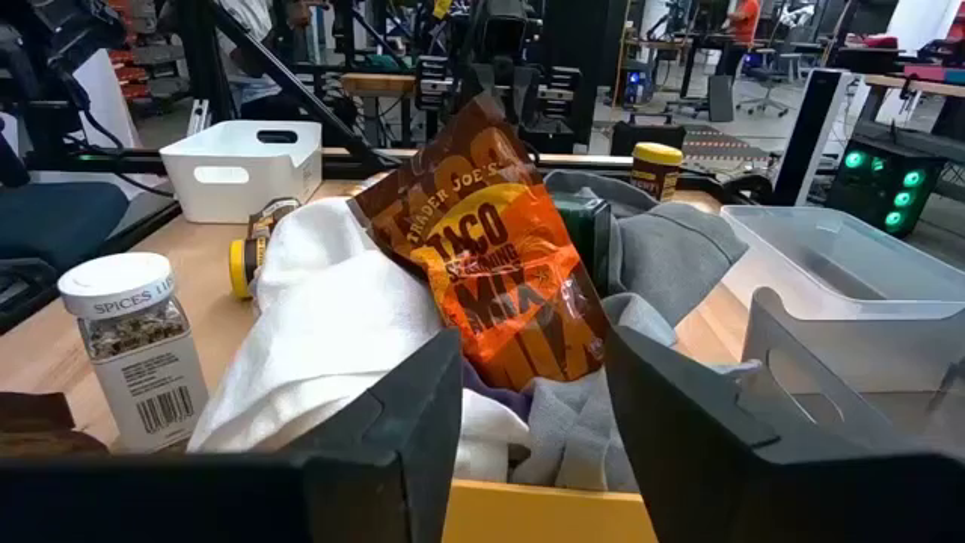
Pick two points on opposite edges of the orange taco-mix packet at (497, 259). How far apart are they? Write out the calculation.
Real size ≈ 6.2 cm
Opposite edges: (435, 301), (562, 216)
Size in the image = √((562 − 435)² + (301 − 216)²) = 153 px
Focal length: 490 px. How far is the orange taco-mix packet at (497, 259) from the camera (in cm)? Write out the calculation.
Depth = focal length × real size ÷ size in the image = 490 × 6.2 ÷ 153 = 19.9 cm
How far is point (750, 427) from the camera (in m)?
0.063
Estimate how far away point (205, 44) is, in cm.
69.1
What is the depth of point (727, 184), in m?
0.727
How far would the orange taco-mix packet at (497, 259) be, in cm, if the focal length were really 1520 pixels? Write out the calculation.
Depth = focal length × real size ÷ size in the image = 1520 × 6.2 ÷ 153 = 61.6 cm
